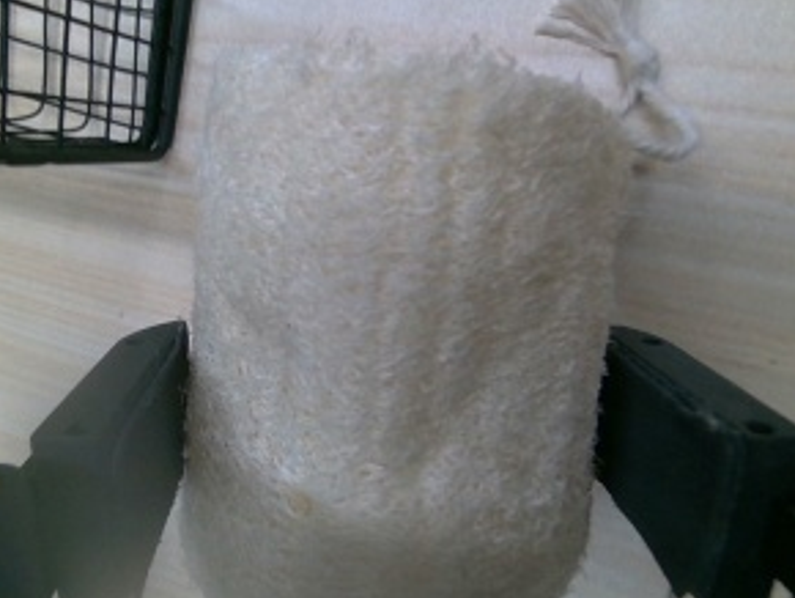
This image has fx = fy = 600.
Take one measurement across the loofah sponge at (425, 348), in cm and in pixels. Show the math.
Real size ≈ 5.3 cm
Edge pixels: (192, 336), (600, 357)
Apparent size = sqrt((600 - 192)^2 + (357 - 336)^2) = 409 px
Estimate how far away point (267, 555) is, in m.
0.075
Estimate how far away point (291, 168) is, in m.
0.065
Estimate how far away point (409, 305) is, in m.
0.065
